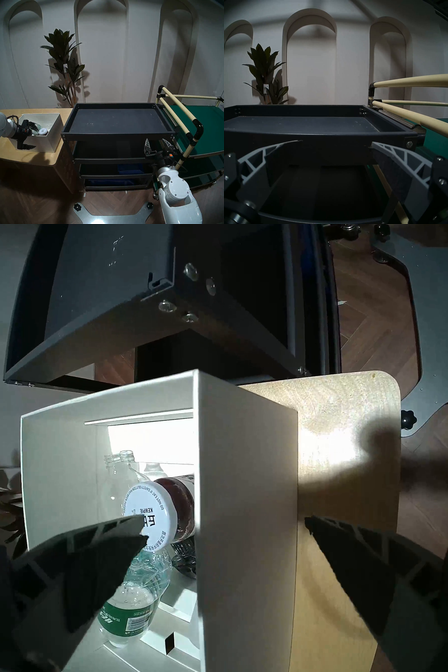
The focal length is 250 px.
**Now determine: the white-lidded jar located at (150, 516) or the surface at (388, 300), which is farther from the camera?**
Farther: the surface at (388, 300)

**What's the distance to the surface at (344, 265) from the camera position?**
Around 0.840 m.

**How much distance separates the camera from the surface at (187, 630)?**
The camera is 0.267 m from the surface at (187, 630).

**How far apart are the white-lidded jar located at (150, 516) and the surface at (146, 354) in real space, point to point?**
approx 0.435 m

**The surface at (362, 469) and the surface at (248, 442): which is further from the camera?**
The surface at (362, 469) is deeper.

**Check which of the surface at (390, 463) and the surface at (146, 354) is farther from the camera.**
The surface at (146, 354) is further away.

